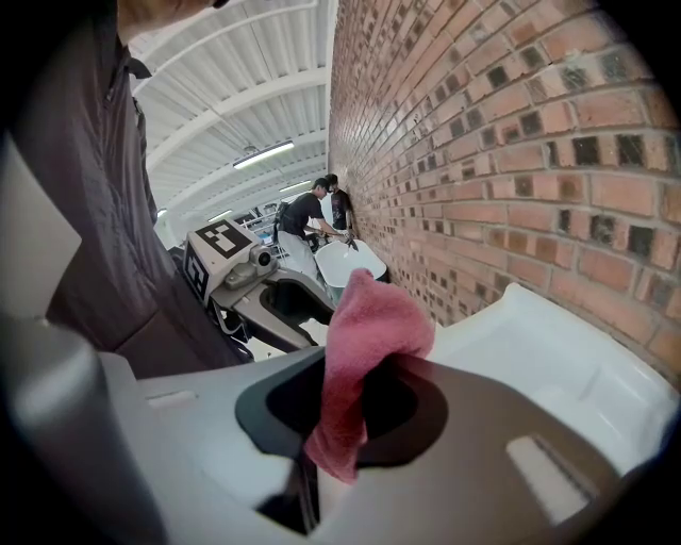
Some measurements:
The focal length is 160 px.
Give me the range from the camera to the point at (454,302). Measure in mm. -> Roughly 581 mm.
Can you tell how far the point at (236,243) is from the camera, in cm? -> Roughly 17.1 cm.
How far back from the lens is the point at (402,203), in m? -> Roughly 0.811 m.
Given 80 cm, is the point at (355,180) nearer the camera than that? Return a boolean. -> False
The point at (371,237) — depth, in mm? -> Roughly 1752 mm.
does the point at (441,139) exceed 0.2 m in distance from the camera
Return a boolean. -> True
